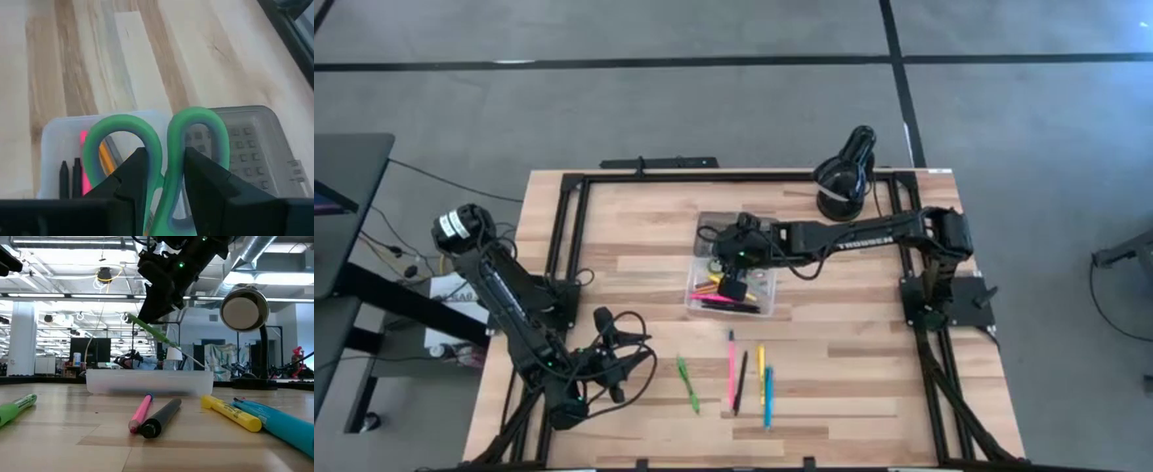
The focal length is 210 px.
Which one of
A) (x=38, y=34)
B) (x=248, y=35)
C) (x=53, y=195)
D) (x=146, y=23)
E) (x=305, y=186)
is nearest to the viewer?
(x=53, y=195)

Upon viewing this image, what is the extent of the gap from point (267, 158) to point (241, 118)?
57 millimetres

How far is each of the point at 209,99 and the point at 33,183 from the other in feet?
0.784

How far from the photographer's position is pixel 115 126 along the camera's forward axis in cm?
10.0

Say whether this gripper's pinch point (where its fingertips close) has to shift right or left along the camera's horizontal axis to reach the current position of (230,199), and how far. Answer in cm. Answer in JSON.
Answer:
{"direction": "right", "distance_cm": 1.7}

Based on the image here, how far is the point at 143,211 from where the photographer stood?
8.7 centimetres

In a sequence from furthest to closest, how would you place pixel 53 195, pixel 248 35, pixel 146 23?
pixel 248 35 > pixel 146 23 > pixel 53 195

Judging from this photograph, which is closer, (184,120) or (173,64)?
(184,120)

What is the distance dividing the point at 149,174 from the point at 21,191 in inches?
7.17

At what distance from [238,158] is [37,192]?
0.232 m

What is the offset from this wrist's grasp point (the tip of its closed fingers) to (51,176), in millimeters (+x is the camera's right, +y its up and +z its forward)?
(-114, -41, 104)

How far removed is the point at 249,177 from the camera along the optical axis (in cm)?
25.7

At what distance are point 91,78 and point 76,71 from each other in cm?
2.3

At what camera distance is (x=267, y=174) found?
0.854 feet

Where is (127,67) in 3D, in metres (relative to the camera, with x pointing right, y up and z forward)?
(-0.042, 0.071, 0.298)

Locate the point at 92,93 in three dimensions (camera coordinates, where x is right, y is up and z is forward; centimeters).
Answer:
(-8.4, 3.1, 27.2)

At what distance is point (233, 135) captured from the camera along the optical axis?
27.6 cm

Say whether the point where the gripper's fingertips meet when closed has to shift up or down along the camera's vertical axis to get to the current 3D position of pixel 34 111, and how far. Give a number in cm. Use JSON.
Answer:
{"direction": "up", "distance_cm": 2.7}

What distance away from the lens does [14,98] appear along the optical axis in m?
0.251

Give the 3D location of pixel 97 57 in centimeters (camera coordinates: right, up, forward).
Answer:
(-8.4, 8.5, 29.6)

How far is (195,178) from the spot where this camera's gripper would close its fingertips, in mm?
31

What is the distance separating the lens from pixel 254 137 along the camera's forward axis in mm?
278

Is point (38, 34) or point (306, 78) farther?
point (306, 78)

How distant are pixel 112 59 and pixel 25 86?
118 millimetres

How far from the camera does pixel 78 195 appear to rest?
21.4 cm

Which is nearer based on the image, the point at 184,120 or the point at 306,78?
the point at 184,120

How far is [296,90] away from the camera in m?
0.332
